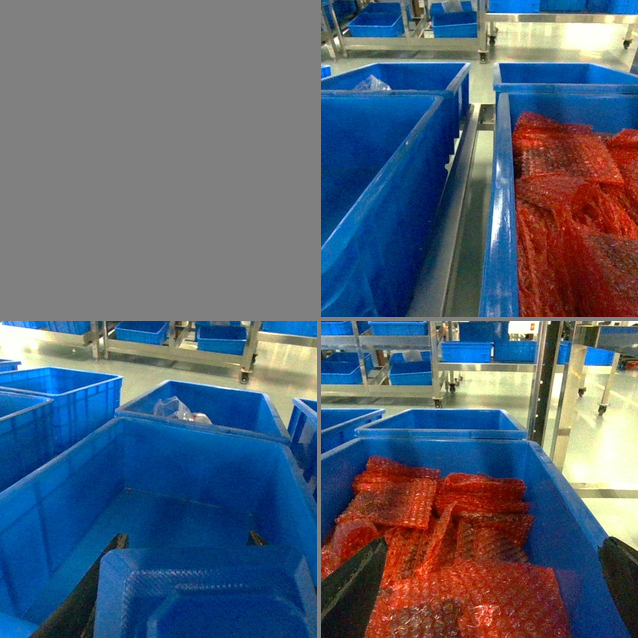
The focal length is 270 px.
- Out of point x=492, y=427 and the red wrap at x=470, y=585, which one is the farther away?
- Point x=492, y=427 sits farther back.
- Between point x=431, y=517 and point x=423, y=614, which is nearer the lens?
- Point x=423, y=614 is in front.
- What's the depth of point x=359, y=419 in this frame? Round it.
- 75 cm or so.
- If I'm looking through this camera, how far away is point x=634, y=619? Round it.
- Approximately 8 cm.
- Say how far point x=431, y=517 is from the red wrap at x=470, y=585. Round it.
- Estimated: 16 cm.
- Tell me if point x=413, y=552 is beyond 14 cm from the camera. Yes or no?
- Yes
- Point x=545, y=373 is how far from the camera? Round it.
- Approximately 72 cm.
